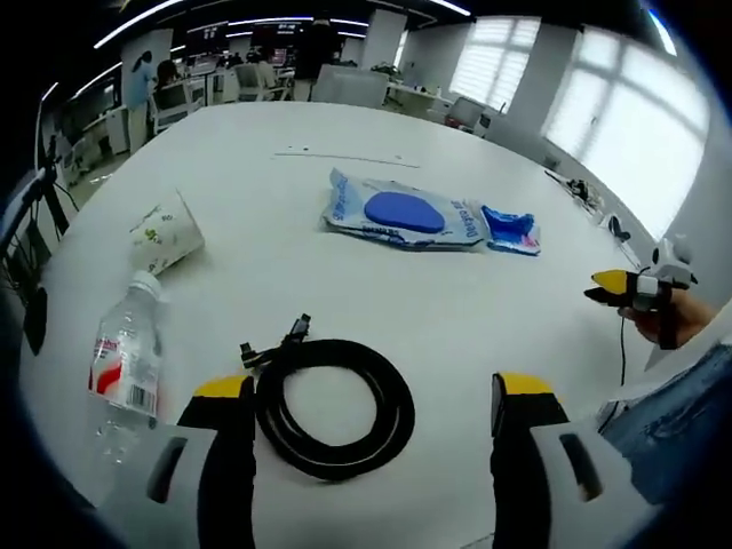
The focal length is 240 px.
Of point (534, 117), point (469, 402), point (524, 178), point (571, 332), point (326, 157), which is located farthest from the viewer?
point (534, 117)

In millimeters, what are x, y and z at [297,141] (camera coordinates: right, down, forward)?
(-161, -277, 443)

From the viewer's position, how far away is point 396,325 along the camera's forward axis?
8.16 inches

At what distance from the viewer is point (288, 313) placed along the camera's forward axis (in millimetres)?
192

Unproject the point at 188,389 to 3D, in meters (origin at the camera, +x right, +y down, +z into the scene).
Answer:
(-0.139, 0.089, 0.125)

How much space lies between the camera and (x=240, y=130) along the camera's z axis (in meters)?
0.458

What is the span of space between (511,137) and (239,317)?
170.9cm

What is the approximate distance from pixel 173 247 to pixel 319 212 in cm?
17.9

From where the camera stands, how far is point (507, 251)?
33.0 centimetres

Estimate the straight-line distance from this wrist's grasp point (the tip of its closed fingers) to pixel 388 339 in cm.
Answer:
7.4

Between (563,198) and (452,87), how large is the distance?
3.962m

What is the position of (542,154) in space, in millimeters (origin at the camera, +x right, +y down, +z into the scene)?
(1163, -801, 1212)

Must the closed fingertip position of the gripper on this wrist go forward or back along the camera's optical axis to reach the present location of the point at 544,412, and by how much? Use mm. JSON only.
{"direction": "back", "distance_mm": 60}

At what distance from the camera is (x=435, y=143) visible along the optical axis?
638 mm

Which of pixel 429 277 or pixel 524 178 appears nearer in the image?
pixel 429 277

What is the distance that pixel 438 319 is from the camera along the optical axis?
221mm

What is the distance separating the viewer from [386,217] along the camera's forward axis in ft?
0.953

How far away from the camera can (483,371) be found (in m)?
0.191

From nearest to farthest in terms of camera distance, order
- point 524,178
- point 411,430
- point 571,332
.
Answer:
point 411,430, point 571,332, point 524,178

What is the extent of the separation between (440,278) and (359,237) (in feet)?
0.336

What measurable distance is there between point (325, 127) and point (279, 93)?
2.338 metres

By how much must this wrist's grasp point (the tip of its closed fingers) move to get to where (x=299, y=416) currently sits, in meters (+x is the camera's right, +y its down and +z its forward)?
(-0.049, 0.050, 0.015)

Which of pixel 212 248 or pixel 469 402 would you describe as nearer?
pixel 469 402

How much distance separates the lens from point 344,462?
11.9cm

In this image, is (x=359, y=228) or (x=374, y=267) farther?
(x=359, y=228)

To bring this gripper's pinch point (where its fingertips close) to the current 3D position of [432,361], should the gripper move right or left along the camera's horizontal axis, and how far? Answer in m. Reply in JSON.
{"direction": "right", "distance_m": 0.053}

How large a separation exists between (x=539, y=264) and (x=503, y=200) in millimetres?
202
